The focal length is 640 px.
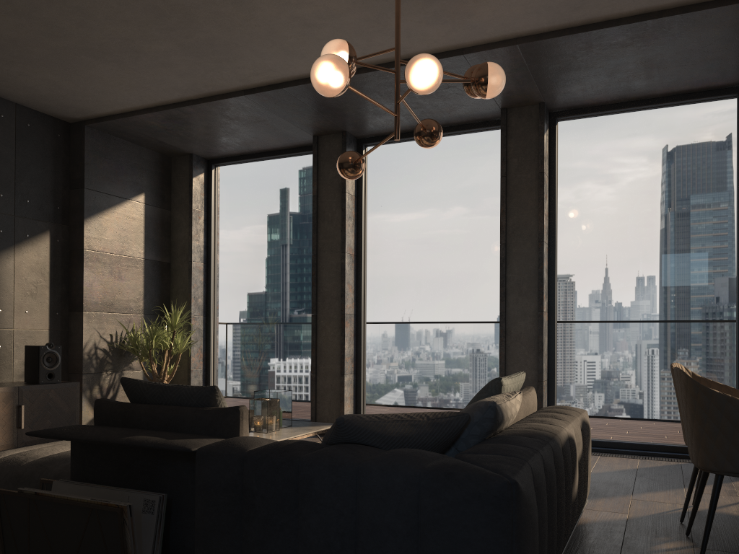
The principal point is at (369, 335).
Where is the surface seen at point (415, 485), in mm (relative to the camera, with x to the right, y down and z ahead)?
(134, 438, 1864)

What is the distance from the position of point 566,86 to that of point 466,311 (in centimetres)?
211

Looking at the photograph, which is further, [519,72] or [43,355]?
[43,355]

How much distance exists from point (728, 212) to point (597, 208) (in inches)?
39.6

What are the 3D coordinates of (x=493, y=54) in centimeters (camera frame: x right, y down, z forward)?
(89, -202, 458)

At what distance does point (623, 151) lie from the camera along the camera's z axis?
549 cm

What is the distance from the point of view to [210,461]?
85.6 inches

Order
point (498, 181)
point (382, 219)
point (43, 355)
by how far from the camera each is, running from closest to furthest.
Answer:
point (43, 355)
point (498, 181)
point (382, 219)

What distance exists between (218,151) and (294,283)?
5.57 ft

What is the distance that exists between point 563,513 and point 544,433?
308mm

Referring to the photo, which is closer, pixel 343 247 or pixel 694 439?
pixel 694 439

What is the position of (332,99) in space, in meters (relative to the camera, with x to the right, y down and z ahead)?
(-0.32, -2.02, 5.47)

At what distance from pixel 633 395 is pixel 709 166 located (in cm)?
198

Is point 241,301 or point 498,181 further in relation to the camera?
point 241,301

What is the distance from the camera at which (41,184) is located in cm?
596

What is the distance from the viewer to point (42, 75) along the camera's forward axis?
512 centimetres

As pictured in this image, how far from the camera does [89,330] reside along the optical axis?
622cm

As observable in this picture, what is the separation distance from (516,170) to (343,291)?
77.6 inches

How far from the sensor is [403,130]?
6.25 metres

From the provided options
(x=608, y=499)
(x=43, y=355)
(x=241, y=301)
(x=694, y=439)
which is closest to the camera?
(x=694, y=439)

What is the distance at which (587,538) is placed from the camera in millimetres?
3075

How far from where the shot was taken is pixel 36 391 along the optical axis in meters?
5.33

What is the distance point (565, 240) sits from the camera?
569cm
